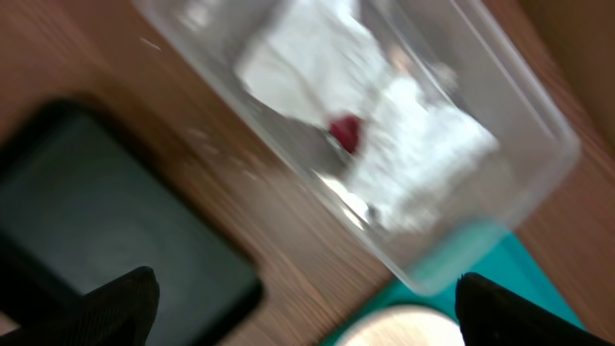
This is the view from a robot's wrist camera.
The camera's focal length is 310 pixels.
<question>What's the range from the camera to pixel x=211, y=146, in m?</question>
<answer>Maybe 0.323 meters.</answer>
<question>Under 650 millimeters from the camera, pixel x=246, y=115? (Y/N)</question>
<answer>Y</answer>
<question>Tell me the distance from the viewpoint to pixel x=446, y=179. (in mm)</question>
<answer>340 millimeters, roughly.</answer>
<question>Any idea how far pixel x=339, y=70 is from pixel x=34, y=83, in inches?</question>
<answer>Approximately 11.5 inches.</answer>
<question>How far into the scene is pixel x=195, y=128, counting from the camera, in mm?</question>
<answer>I'd estimate 319 millimeters.</answer>
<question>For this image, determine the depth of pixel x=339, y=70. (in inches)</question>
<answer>I'd say 11.4 inches.</answer>
